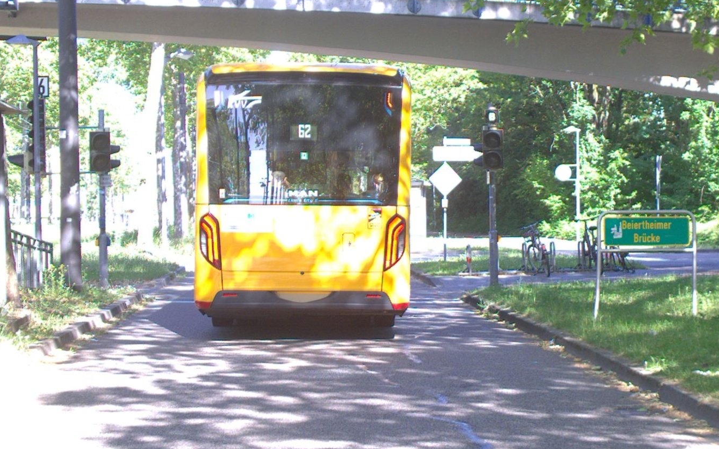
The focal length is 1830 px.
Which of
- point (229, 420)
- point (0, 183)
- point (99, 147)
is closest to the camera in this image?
point (229, 420)

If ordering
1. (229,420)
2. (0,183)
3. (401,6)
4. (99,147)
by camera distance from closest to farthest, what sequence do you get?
(229,420)
(0,183)
(99,147)
(401,6)

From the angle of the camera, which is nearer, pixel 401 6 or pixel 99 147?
pixel 99 147

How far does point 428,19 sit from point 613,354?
750 inches

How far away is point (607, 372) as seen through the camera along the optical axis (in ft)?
55.9

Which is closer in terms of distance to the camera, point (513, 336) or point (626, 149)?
point (513, 336)

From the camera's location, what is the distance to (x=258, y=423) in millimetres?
13115

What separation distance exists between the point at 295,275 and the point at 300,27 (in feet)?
51.6

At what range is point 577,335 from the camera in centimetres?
2033

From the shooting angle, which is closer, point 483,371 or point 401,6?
point 483,371

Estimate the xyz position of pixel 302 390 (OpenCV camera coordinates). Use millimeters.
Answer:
(-481, 1388, 15453)

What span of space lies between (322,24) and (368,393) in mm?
21306

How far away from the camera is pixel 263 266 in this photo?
68.3 ft

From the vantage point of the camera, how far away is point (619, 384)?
53.1 ft

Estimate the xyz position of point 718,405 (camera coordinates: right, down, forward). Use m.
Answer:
(2.59, 1.29, 13.22)

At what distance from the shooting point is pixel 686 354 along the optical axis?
53.7 ft

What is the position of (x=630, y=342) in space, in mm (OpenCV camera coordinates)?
(2685, 1157, 18173)

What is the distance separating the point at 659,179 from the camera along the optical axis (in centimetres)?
7746

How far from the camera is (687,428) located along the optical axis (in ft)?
42.1

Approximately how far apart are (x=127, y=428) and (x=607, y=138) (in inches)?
2619

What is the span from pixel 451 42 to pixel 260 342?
54.0 feet

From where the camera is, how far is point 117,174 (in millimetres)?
34120

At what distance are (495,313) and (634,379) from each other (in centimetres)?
1012
